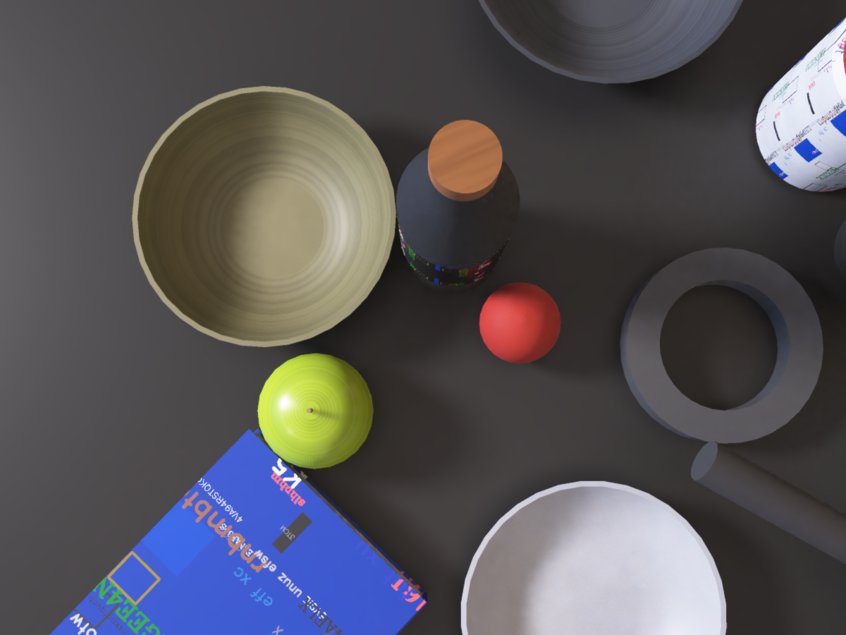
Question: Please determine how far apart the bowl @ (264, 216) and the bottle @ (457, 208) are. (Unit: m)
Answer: 0.225

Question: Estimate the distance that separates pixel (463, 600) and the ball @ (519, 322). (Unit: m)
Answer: 0.159

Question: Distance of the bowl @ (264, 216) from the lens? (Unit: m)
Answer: 0.680

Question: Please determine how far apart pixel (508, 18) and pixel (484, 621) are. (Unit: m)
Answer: 0.353

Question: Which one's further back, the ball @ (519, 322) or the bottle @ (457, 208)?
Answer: ball

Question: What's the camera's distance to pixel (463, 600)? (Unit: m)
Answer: 0.633

